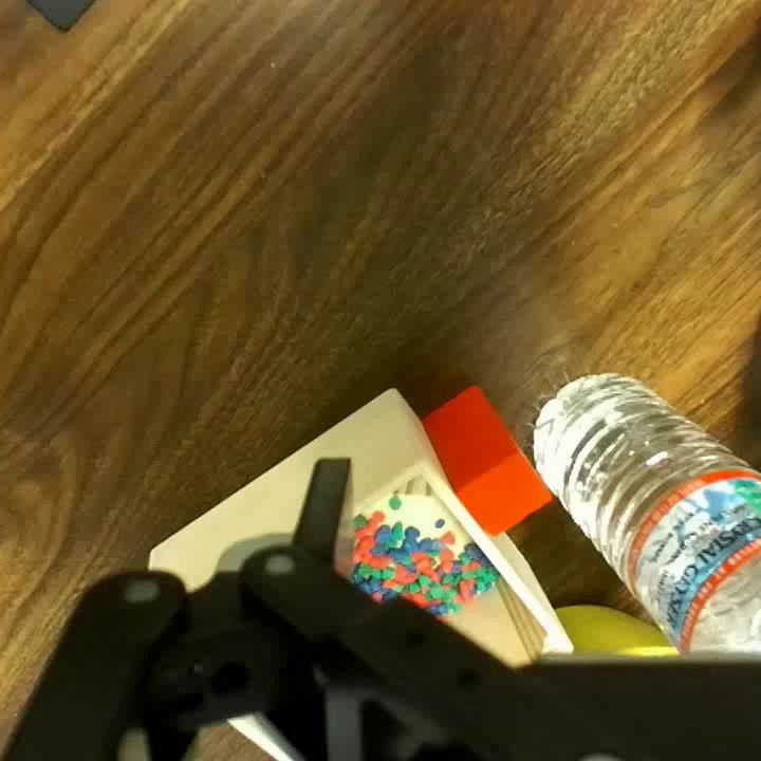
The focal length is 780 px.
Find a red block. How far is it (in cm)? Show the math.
Pixel: (486, 460)
Opposite edges: (450, 484), (515, 440)
Span in pixels = √((515 - 450)² + (484 - 440)²) = 78 px
True span ≈ 3.0 cm
Distance from the camera = focal length × true span / span in pixels = 780 × 3.0 / 78 = 30.0 cm
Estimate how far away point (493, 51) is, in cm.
28.4
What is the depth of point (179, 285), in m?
0.297
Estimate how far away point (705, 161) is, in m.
0.322
